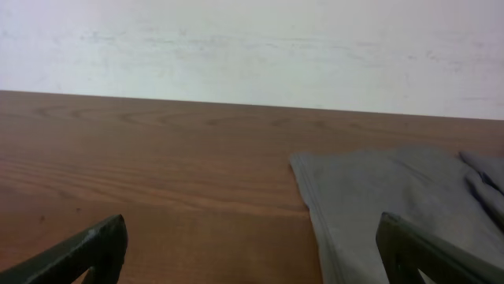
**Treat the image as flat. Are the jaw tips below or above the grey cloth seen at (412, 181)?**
below

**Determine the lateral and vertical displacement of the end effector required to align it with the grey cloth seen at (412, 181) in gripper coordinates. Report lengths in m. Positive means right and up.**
[+0.241, -0.141]

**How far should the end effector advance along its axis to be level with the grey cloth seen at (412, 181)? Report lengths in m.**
0.249

